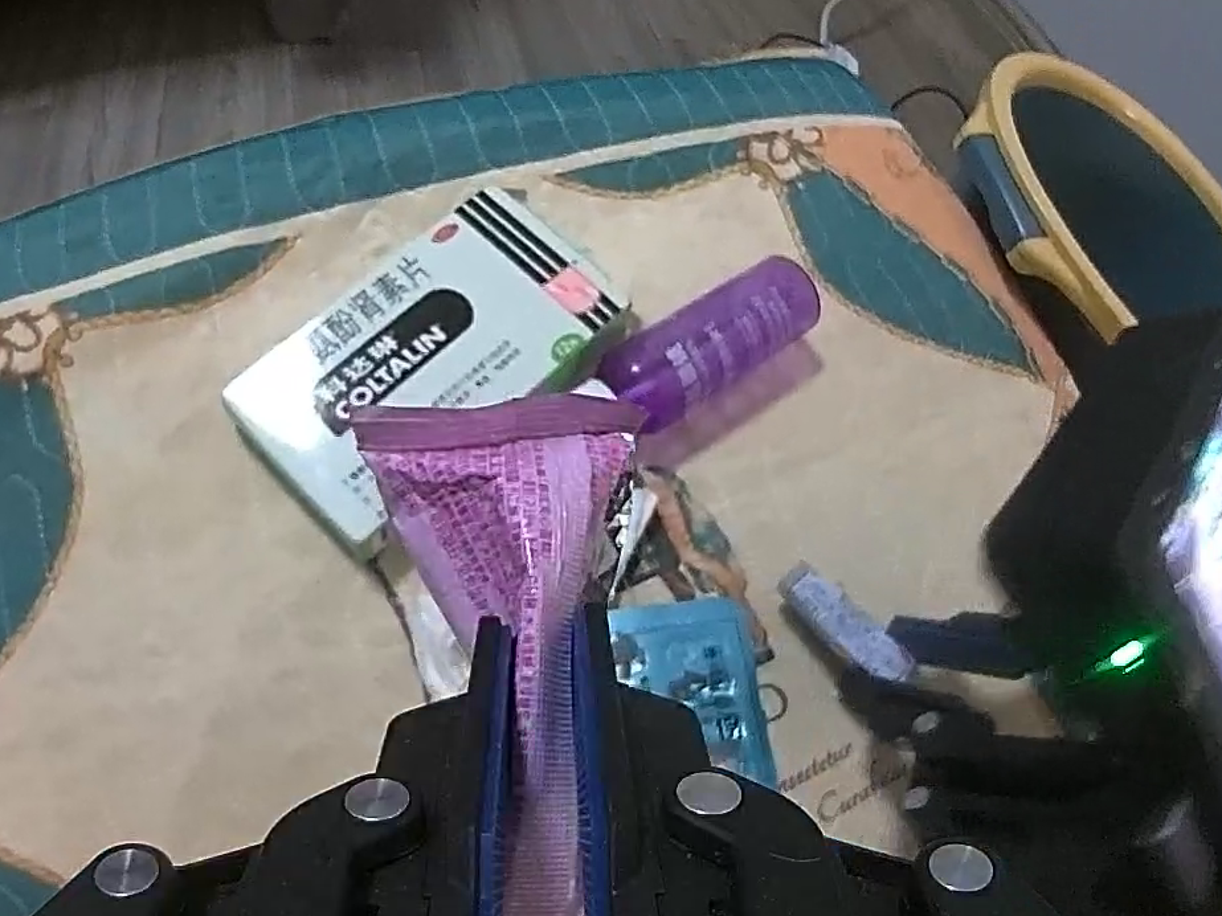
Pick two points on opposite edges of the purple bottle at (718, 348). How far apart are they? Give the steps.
Physical size ≈ 3.0 cm
Edge pixels: (688, 303), (739, 378)
Apparent size = √((739 - 688)² + (378 - 303)²) = 91 px
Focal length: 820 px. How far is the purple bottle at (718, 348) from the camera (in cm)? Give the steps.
Distance = focal length · physical size / apparent size = 820 · 3.0 / 91 = 27.0 cm
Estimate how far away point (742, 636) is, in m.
0.249
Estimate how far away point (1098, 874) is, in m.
0.118
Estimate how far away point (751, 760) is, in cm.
22.9
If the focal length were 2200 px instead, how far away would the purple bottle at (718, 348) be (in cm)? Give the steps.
Distance = focal length · physical size / apparent size = 2200 · 3.0 / 91 = 72.5 cm
